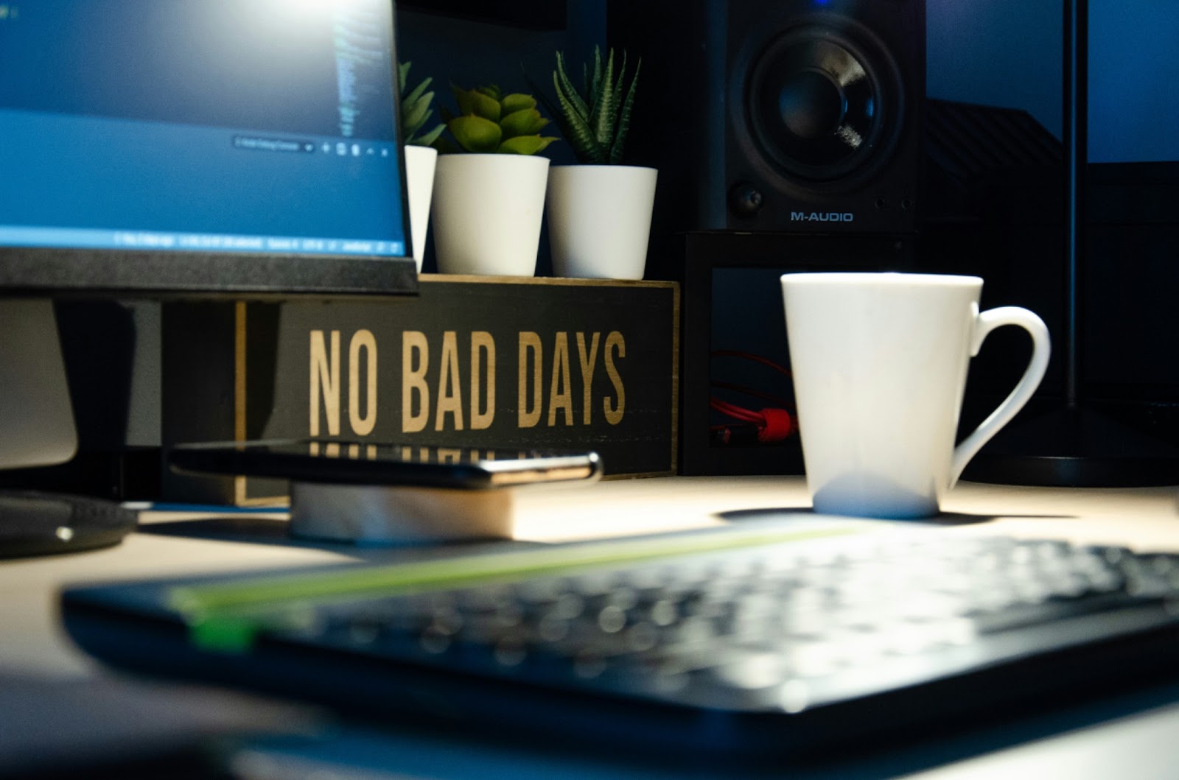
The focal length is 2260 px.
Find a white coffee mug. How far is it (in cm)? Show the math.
Position in the image: (893, 384)
Edges: (862, 516), (917, 273)
Size in pixels = √((917 - 862)² + (516 - 273)²) = 249 px
True size ≈ 11.1 cm
Distance from the camera = focal length × true size / size in pixels = 2260 × 11.1 / 249 = 100.7 cm
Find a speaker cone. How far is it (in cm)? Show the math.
Position in the image: (823, 104)
Edges: (769, 45), (878, 164)
Size in pixels = √((878 - 769)² + (164 - 45)²) = 161 px
True size ≈ 8.7 cm
Distance from the camera = focal length × true size / size in pixels = 2260 × 8.7 / 161 = 122.1 cm
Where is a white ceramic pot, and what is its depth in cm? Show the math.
Position in the image: (420, 194)
Edges: (418, 270), (421, 146)
Size in pixels = √((421 - 418)² + (270 - 146)²) = 124 px
True size ≈ 6.1 cm
Distance from the camera = focal length × true size / size in pixels = 2260 × 6.1 / 124 = 111.2 cm
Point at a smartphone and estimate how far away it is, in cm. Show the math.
Position in the image: (383, 463)
Edges: (168, 456), (599, 471)
Size in pixels = √((599 - 168)² + (471 - 456)²) = 431 px
True size ≈ 17.3 cm
Distance from the camera = focal length × true size / size in pixels = 2260 × 17.3 / 431 = 90.7 cm
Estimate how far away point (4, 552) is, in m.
0.85
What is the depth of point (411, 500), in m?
0.90
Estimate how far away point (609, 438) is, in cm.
117.8
